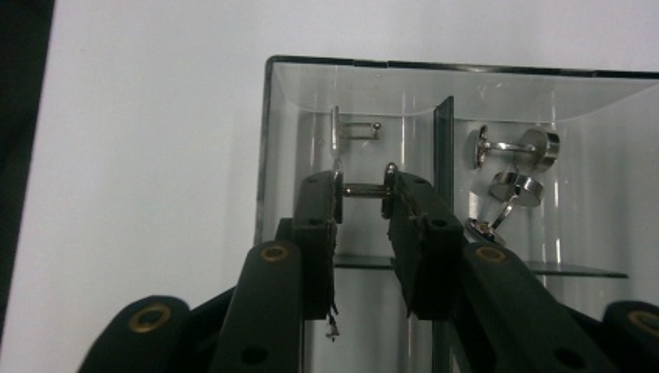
Operator: If I drew a straight line from pixel (x=229, y=345) to the divider at pixel (x=443, y=148), how long would it be, in inches? Tell me briefly.
Robot: Going straight from pixel (x=229, y=345) to the divider at pixel (x=443, y=148) covers 4 inches.
Operator: So how far is pixel (x=600, y=213) from pixel (x=300, y=163), in inches? Tell me briefly.
Robot: Between pixel (x=600, y=213) and pixel (x=300, y=163), the distance is 5 inches.
Operator: Between pixel (x=53, y=89) and pixel (x=237, y=216), what's the distance, in inches? Tell me briefly.
Robot: The 3D distance between pixel (x=53, y=89) and pixel (x=237, y=216) comes to 4 inches.
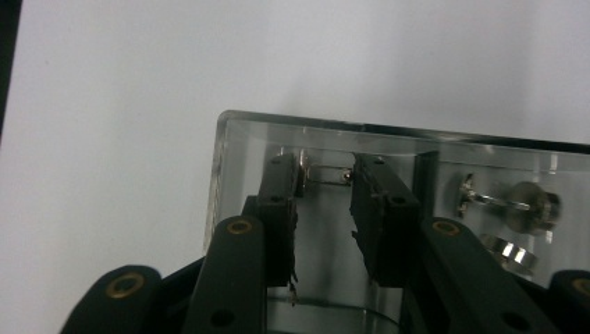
Operator: If I drew a straight line from the small pin at pixel (x=323, y=176) to pixel (x=490, y=59), how long would it be, in inches? Tell me briefly.
Robot: Going straight from the small pin at pixel (x=323, y=176) to pixel (x=490, y=59) covers 3 inches.
Operator: So how far is pixel (x=28, y=253) from pixel (x=482, y=24), in inches? Tell me briefly.
Robot: Between pixel (x=28, y=253) and pixel (x=482, y=24), the distance is 8 inches.
Operator: Between pixel (x=422, y=36) and pixel (x=117, y=74), what's the distance, in inches? Tell me briefly.
Robot: The 3D distance between pixel (x=422, y=36) and pixel (x=117, y=74) comes to 5 inches.
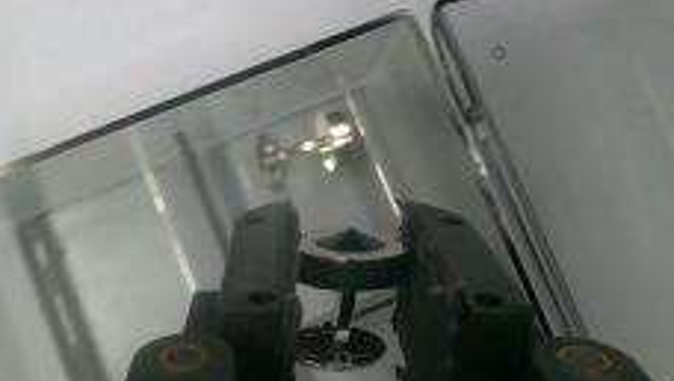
Operator: If I drew a straight line from pixel (x=595, y=107) to the small metal stud at pixel (x=347, y=270), how long would it be, in inches? Tell me briefly.
Robot: Going straight from pixel (x=595, y=107) to the small metal stud at pixel (x=347, y=270) covers 5 inches.
Operator: So how far is pixel (x=572, y=75) from pixel (x=196, y=214), in inches? Tell me briefly.
Robot: Between pixel (x=572, y=75) and pixel (x=196, y=214), the distance is 5 inches.
Operator: Between pixel (x=595, y=54) and pixel (x=93, y=66), what's the distance, in inches? Tell me briefly.
Robot: The 3D distance between pixel (x=595, y=54) and pixel (x=93, y=66) comes to 6 inches.
